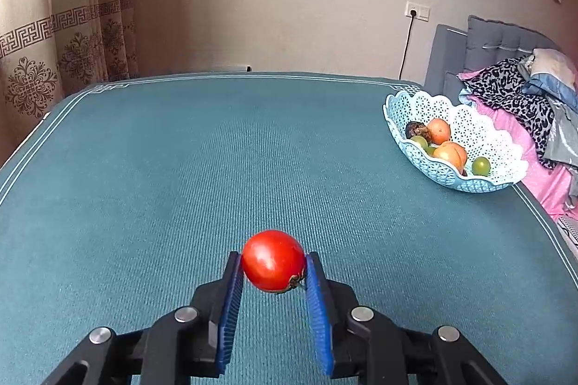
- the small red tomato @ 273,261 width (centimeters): 2.7
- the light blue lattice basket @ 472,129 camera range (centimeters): 36.6
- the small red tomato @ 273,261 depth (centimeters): 11.2
